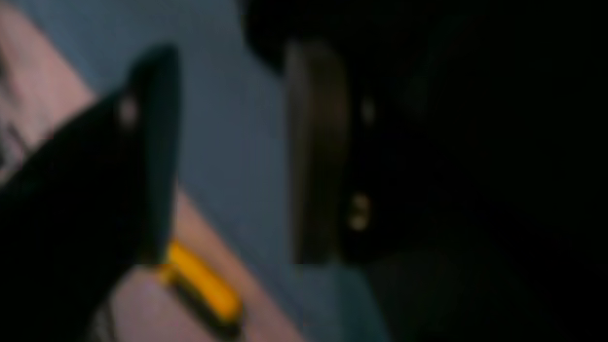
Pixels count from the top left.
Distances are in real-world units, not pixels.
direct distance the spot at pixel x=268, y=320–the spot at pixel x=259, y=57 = 19cm
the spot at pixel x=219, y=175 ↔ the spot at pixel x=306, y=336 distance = 10cm
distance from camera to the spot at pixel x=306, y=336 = 30cm
